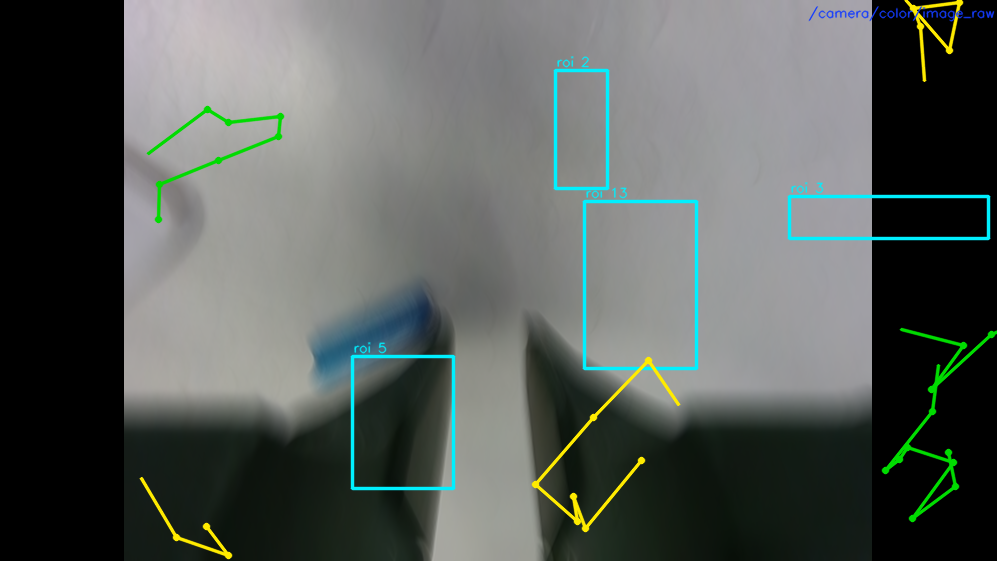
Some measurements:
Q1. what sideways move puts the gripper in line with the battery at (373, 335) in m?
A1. Left: 0.035 meters.

